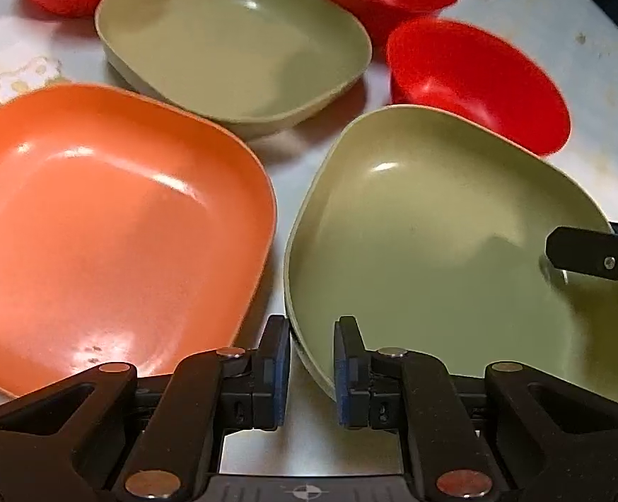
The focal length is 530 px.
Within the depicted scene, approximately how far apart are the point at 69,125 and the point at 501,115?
0.259m

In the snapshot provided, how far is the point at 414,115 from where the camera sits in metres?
0.222

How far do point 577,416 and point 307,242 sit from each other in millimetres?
124

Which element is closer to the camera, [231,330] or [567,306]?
[231,330]

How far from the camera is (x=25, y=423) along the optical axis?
0.075m

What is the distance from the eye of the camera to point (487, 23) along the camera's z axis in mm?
419

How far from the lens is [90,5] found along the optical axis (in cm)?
28.6

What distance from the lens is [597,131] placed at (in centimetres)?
37.1

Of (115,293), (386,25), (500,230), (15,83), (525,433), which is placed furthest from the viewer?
(386,25)

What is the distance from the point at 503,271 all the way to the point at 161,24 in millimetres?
249

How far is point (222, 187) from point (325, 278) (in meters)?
0.076

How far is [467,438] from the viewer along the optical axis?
0.238ft

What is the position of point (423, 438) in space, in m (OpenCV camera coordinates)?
(0.017, 0.028, 0.073)

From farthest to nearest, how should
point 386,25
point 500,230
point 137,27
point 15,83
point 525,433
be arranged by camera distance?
point 386,25 → point 137,27 → point 15,83 → point 500,230 → point 525,433

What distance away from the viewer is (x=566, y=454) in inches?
2.52

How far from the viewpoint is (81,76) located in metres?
0.275

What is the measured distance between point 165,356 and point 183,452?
0.138 metres

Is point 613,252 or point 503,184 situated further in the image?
point 503,184

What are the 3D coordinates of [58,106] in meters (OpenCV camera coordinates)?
(-0.120, -0.067, 0.227)

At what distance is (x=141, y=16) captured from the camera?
29.4 cm

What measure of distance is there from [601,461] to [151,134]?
0.228 m

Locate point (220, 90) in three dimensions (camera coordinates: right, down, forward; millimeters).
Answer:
(-51, -91, 291)

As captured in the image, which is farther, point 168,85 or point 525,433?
point 168,85
